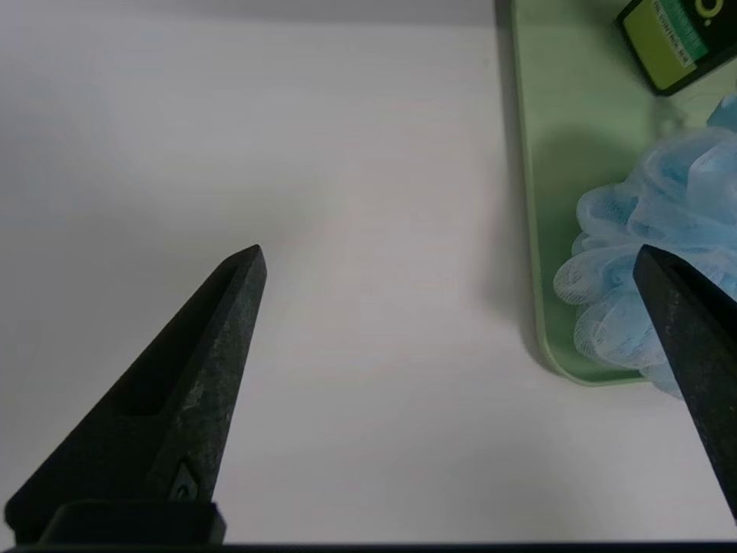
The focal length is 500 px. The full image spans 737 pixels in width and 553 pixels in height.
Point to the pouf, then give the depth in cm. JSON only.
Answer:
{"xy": [716, 237], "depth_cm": 19.6}

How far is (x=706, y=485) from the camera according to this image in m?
0.297

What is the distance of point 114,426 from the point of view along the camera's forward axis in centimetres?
7.2

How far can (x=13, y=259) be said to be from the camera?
27.2cm

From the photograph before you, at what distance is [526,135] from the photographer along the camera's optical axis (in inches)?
11.62

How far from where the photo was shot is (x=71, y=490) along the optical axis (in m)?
0.064

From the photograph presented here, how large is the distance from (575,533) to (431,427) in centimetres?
11.0

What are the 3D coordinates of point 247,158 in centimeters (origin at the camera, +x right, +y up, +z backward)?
(-6.8, 6.7, -28.7)

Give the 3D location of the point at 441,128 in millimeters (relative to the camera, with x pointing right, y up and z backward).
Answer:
(45, 90, -298)

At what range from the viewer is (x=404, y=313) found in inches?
11.34

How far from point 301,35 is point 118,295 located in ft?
0.591

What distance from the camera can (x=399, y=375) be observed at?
28.5 centimetres

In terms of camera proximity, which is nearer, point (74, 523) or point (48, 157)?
point (74, 523)

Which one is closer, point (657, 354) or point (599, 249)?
point (657, 354)

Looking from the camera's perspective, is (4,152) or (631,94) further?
(631,94)

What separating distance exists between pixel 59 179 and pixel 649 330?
0.309 metres

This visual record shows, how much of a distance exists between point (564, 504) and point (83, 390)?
278 millimetres

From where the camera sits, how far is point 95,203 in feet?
0.912
